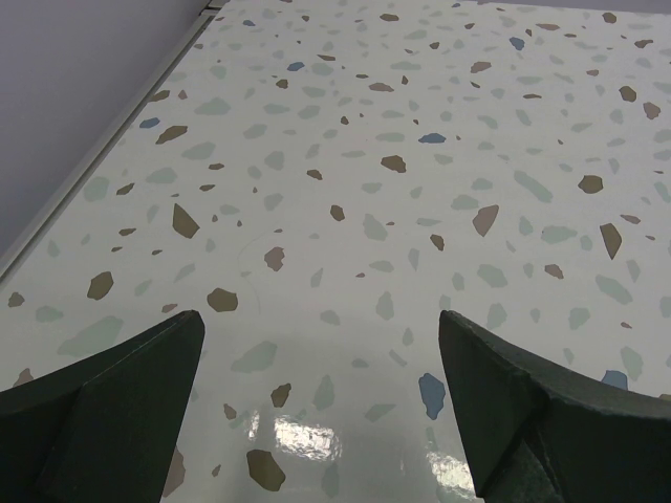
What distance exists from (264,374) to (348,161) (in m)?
0.156

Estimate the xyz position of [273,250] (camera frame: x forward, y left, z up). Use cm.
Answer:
(24.8, 4.2, 0.2)

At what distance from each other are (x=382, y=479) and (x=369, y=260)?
11.4 cm

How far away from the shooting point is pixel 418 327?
0.711 feet

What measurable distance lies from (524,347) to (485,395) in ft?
0.387

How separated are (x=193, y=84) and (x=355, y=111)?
5.68 inches

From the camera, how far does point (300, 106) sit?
324 mm

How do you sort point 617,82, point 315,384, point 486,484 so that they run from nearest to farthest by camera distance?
point 486,484
point 315,384
point 617,82

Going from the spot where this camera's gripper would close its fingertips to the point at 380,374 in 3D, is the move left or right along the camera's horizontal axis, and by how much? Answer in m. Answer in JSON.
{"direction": "right", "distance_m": 0.027}

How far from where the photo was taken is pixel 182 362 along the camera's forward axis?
5.09 inches

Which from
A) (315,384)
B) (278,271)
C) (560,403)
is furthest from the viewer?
(278,271)

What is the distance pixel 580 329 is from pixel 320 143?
0.205 m

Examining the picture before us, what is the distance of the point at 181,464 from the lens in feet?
0.602

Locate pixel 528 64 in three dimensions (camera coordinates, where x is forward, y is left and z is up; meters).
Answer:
(0.345, -0.159, 0.162)

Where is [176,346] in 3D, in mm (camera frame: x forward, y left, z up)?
(124, 51, -28)

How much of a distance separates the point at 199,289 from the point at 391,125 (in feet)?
0.598

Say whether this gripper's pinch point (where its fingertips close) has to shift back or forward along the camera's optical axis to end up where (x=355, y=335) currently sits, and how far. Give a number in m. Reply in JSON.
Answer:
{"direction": "forward", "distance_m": 0.067}

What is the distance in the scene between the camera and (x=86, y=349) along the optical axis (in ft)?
0.710

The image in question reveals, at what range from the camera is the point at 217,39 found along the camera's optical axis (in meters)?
0.384

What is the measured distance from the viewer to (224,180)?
28.1cm

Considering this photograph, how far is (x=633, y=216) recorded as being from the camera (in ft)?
0.827

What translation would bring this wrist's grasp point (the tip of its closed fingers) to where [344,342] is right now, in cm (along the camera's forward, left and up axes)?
(6.5, -0.9, -2.1)

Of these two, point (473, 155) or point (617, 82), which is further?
point (617, 82)

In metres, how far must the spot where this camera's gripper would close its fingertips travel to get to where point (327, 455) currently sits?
0.075

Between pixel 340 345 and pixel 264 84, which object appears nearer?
pixel 340 345

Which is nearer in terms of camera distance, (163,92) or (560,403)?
(560,403)

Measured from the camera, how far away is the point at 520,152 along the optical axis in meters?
0.287
